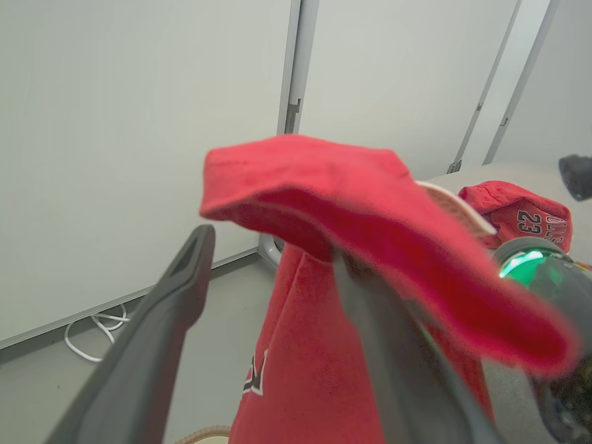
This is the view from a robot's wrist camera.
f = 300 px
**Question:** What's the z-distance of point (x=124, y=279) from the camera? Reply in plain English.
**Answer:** That's 25.8 inches.

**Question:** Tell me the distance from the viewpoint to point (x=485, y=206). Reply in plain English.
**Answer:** Close to 18.8 inches.

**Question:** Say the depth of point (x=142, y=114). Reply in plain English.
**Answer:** 20.6 inches, roughly.

